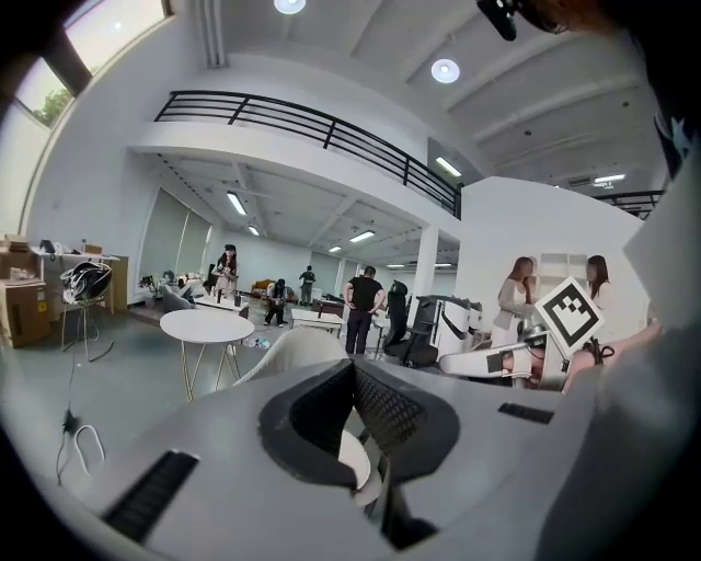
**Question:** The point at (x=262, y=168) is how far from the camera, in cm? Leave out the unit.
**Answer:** 219.4

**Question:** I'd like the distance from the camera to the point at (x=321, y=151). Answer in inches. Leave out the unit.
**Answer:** 75.1

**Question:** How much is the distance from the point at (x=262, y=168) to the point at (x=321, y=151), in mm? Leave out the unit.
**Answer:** 1073

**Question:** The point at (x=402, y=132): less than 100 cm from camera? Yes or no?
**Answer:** No.

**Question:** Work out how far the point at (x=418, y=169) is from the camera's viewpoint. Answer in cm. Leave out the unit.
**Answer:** 285.2

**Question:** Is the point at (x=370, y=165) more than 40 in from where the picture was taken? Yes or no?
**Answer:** Yes.

